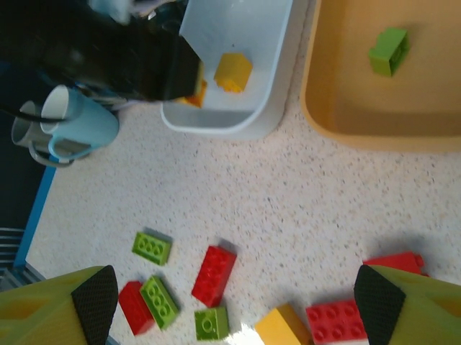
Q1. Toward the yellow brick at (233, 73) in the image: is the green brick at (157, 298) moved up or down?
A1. Up.

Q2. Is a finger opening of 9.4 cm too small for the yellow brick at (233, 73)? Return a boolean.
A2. False

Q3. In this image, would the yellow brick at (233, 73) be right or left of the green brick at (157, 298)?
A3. Right.

